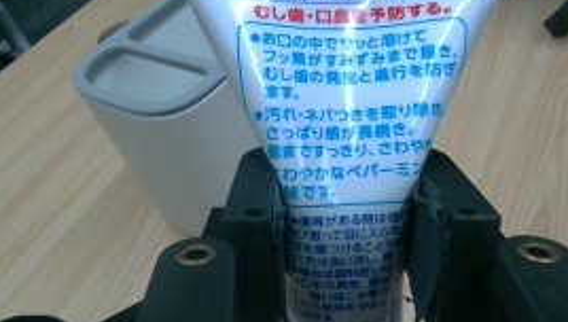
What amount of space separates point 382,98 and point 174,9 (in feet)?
0.666

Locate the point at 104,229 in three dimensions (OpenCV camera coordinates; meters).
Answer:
(-0.115, 0.045, 0.302)

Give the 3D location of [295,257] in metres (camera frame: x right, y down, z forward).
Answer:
(0.003, 0.020, 0.096)

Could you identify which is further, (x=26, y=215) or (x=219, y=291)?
(x=26, y=215)

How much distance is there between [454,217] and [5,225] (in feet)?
1.074

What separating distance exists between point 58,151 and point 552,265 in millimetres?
363

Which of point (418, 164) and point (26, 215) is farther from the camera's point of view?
point (26, 215)

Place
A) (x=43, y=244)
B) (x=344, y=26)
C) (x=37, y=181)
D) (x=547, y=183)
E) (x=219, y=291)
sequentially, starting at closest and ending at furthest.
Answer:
(x=219, y=291) < (x=344, y=26) < (x=547, y=183) < (x=43, y=244) < (x=37, y=181)

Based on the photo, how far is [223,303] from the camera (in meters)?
0.063

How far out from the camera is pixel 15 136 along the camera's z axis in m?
0.382

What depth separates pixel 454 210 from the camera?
0.078 m

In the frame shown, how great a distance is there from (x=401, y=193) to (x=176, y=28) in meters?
0.203

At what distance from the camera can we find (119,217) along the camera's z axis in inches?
12.08

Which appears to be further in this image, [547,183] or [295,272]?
[547,183]

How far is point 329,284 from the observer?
9.5 centimetres

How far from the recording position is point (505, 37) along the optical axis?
0.368m

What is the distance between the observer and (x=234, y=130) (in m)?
0.220

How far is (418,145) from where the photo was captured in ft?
0.295

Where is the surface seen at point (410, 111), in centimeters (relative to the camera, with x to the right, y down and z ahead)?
(2.4, -1.0, 8.8)

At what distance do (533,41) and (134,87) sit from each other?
0.305 metres

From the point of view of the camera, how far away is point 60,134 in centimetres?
37.6

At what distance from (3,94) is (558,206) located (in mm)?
452

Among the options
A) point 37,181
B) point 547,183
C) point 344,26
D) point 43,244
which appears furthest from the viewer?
point 37,181
